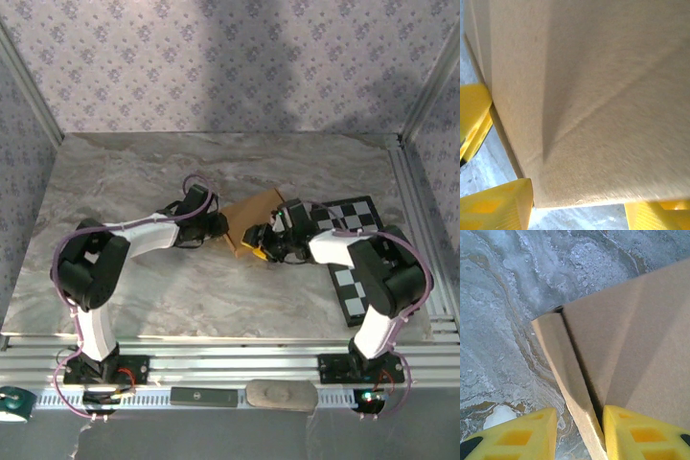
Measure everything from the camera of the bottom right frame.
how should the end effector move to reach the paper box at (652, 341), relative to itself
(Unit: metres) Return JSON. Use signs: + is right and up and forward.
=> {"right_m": 0.040, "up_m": 0.028, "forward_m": 0.028}
